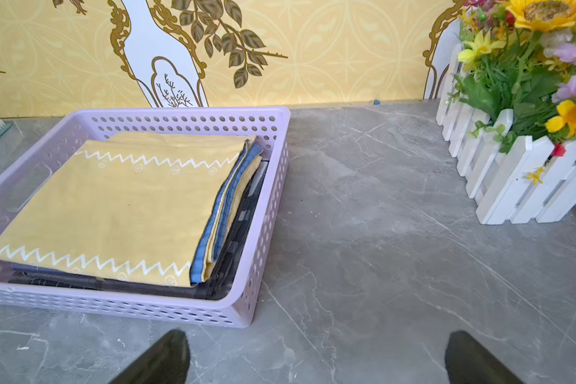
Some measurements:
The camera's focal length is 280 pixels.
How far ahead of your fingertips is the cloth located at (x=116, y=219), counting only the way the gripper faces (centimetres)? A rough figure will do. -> 20 centimetres
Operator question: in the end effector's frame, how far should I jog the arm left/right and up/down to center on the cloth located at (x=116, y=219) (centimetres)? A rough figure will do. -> 22 centimetres left and 8 centimetres down
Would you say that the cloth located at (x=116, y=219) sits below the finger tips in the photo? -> no
